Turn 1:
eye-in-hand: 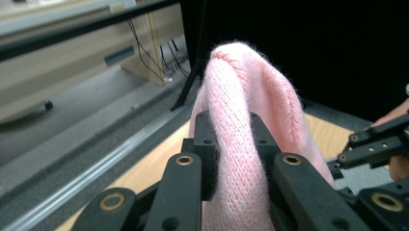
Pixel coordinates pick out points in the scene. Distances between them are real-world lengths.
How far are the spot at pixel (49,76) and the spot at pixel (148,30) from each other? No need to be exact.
682 millimetres
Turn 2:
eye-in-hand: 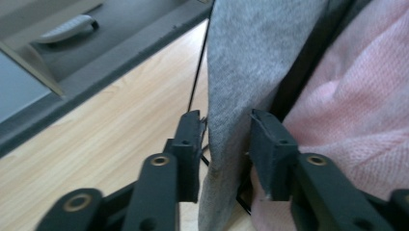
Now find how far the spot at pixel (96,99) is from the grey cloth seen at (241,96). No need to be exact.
297 millimetres
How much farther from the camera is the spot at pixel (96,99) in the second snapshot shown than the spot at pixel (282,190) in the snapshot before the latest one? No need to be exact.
256 millimetres
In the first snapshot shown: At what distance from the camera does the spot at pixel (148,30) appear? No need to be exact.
1449 millimetres
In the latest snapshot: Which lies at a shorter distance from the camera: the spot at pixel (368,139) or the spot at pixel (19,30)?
the spot at pixel (368,139)
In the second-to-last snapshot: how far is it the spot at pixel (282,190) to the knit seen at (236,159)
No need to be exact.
20 millimetres
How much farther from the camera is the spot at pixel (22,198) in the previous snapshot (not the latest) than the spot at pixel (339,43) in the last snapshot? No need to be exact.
927 millimetres
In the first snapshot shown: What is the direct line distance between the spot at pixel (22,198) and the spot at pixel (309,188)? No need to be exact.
1407 millimetres
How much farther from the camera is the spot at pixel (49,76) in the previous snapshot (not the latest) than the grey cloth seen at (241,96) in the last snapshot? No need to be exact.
1001 millimetres
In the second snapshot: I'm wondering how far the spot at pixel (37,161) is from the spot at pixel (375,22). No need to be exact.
360 millimetres
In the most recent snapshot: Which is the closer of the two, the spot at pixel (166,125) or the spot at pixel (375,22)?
the spot at pixel (375,22)
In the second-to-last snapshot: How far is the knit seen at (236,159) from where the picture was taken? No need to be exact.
78 millimetres
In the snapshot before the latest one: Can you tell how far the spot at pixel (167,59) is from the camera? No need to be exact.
2088 millimetres
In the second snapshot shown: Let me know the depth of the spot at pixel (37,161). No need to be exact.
274 millimetres
